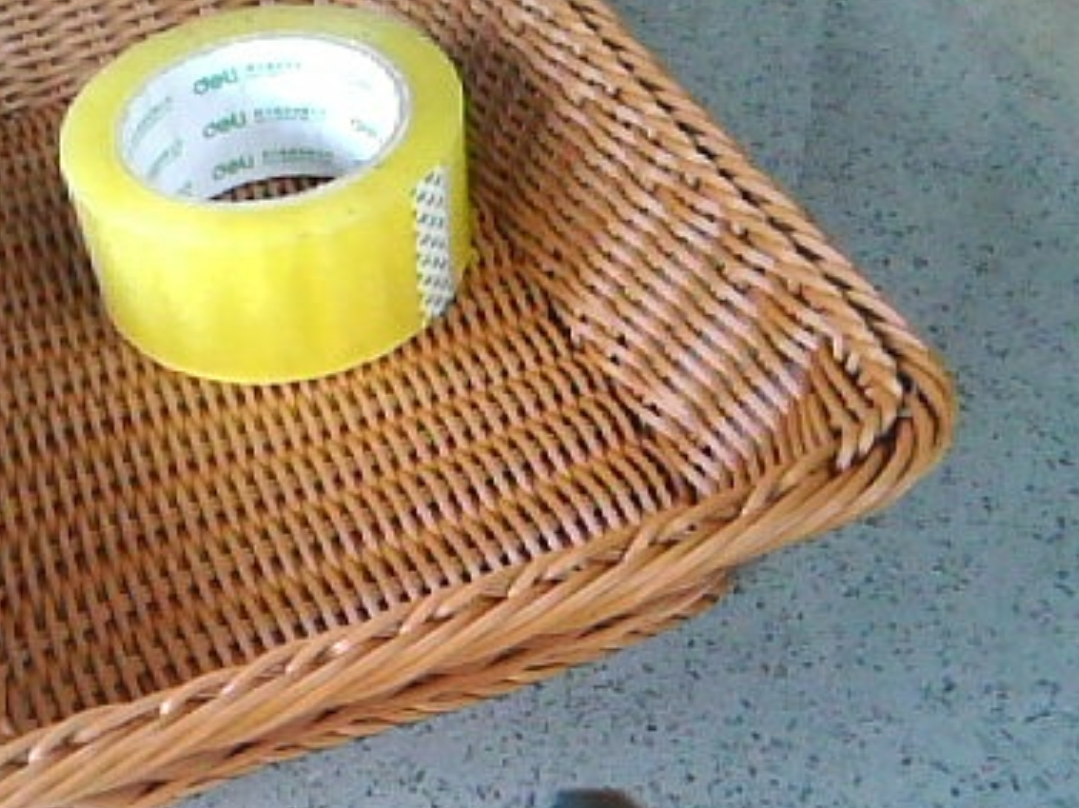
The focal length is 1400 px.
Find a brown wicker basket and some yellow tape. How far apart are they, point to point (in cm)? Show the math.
Brown wicker basket: at (58, 578), depth ≈ 34.8 cm
Yellow tape: at (292, 286), depth ≈ 35.9 cm
Gap in the image plane ≈ 9.4 cm
Depth gap = 35.9 − 34.8 = 1.1 cm
Straight-line distance = √(gap in the image plane² + depth gap²) = √(9.4² + 1.1²) = 9.5 cm
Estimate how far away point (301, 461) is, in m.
0.36
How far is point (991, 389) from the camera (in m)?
0.37
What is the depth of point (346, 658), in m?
0.25
